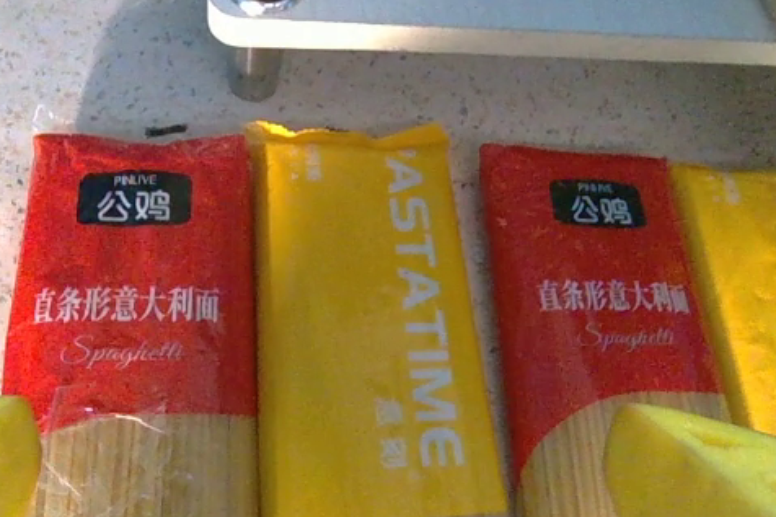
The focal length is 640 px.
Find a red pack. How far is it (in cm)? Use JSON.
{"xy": [132, 312], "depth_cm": 21.0}
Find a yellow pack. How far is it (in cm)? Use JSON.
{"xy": [370, 380], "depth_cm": 21.7}
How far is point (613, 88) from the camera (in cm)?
31.9
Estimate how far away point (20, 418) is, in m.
0.090
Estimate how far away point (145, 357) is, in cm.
20.5
